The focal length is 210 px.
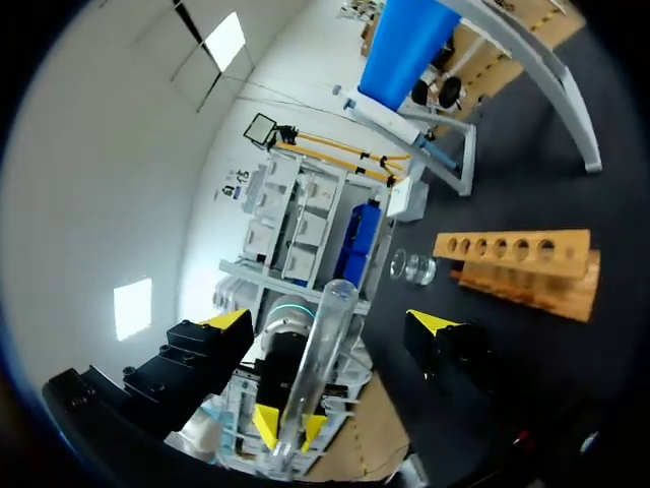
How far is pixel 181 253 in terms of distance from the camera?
2.283m

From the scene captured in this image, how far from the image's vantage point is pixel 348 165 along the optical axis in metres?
1.730

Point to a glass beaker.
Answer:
(411,268)

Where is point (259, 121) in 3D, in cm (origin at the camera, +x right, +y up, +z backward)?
(-59.3, 98.4, -156.2)

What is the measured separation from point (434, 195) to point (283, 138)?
1.834 m

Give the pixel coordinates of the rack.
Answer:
(519, 266)

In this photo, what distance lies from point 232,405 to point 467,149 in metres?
3.139

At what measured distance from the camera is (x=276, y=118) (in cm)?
231.6

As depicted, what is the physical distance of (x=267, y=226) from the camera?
189.4 cm

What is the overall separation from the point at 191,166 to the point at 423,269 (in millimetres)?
2544

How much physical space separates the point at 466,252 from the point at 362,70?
3.215 m

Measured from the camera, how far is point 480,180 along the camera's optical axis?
1.050 ft

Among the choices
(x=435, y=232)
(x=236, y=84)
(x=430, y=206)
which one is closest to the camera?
(x=435, y=232)

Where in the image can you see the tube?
(322,336)

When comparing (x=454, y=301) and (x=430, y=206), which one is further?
(x=430, y=206)

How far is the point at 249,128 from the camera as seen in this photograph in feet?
4.945

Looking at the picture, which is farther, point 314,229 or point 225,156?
point 225,156

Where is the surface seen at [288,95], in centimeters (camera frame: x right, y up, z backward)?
(-52.7, 185.8, -232.0)

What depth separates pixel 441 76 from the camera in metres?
1.871

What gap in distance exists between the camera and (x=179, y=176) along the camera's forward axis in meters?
1.848
